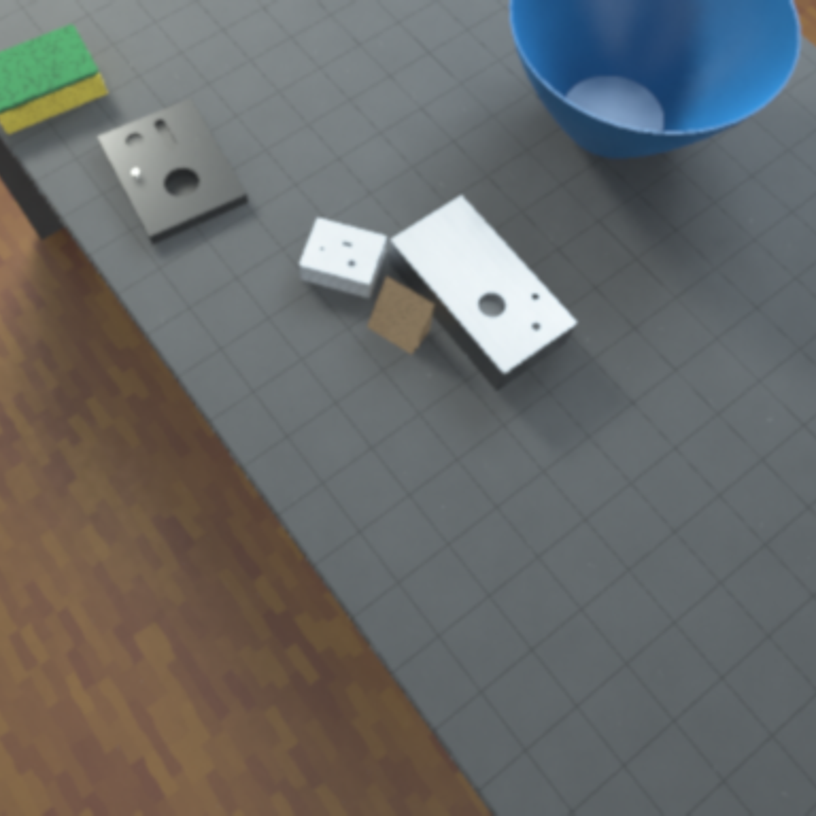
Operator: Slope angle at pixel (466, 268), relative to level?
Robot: 0 deg
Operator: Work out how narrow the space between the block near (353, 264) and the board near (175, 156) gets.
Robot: 0.075 m
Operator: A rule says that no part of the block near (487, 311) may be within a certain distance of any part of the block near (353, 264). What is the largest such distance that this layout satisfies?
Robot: 0.006 m
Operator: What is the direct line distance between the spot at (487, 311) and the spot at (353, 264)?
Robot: 0.126 m
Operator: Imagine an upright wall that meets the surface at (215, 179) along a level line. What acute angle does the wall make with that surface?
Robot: 90 deg
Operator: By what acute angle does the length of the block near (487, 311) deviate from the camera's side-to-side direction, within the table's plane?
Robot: 53 deg
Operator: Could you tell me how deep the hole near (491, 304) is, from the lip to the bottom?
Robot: 0.016 m
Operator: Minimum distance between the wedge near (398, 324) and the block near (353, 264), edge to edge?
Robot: 0.015 m
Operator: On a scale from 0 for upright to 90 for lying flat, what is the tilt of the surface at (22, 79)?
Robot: 90 deg
